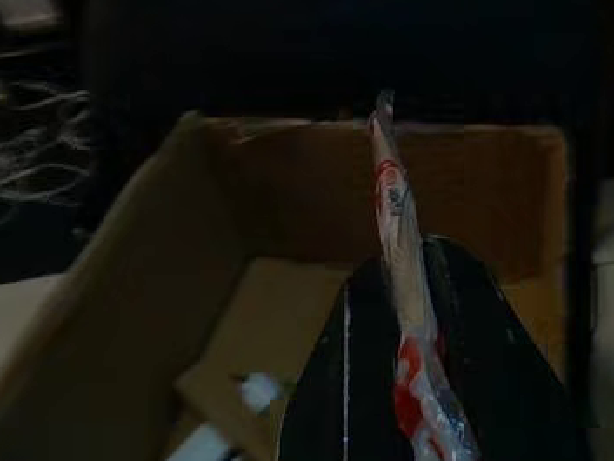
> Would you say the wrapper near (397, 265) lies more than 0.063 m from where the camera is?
yes
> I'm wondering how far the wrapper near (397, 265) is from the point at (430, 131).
0.453 m
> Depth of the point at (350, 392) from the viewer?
0.071 m
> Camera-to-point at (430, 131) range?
0.523 m
